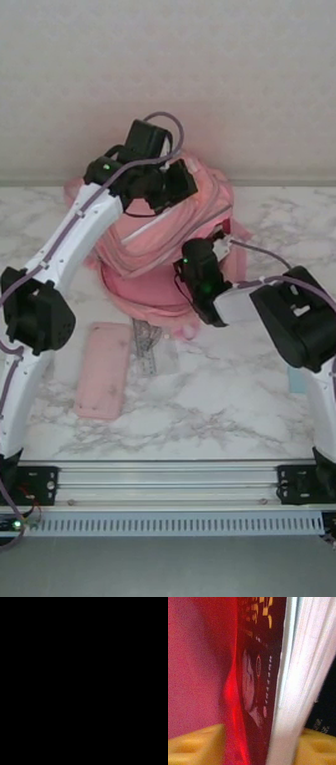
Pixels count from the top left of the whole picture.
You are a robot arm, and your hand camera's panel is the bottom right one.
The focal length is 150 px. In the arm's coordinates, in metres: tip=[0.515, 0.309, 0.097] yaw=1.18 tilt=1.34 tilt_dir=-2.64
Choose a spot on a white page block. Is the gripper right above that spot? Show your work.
White page block: at (302, 658)
Where the gripper would land: (257, 731)
Gap right in the image: about 0.048 m
Gap up in the image: about 0.033 m
Image right, in the arm's axes = (cos(yaw), sin(yaw)) = (cos(1.18), sin(1.18)) = (0.381, 0.925)
Image up, in the arm's axes = (-sin(yaw), cos(yaw)) = (-0.925, 0.381)
Move = gap right * image right + gap up * image up = 0.048 * (0.381, 0.925) + 0.033 * (-0.925, 0.381) = (-0.012, 0.057) m
Target = tip + move = (0.515, 0.309) + (-0.012, 0.057) = (0.503, 0.366) m
Length of the move = sqrt((-0.012)^2 + 0.057^2) = 0.058 m
Lined up (within 0.02 m)? 0.058 >= 0.02, so no
